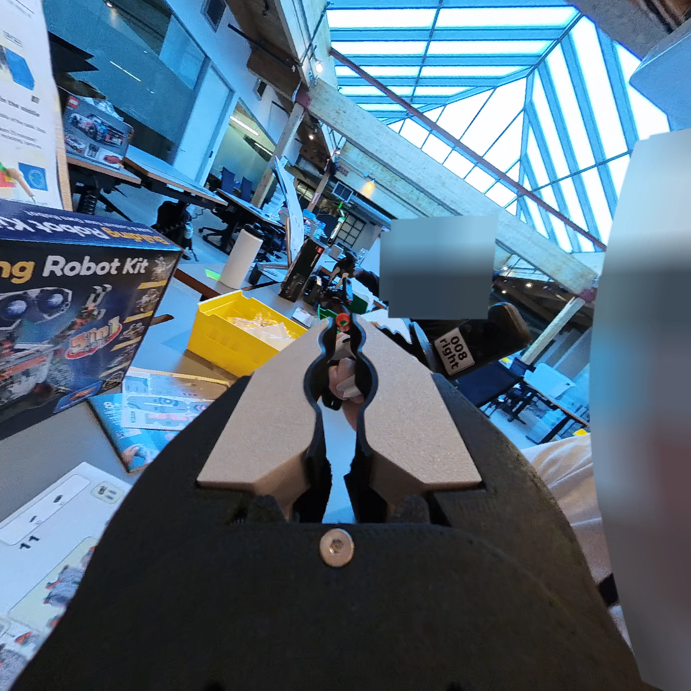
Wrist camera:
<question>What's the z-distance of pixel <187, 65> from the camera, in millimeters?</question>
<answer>4673 millimeters.</answer>
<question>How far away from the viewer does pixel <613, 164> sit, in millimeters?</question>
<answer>4962 millimeters.</answer>
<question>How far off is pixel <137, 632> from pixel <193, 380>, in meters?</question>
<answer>0.526 meters.</answer>
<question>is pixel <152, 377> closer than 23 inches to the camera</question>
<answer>Yes.</answer>
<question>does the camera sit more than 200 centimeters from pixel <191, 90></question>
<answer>Yes.</answer>
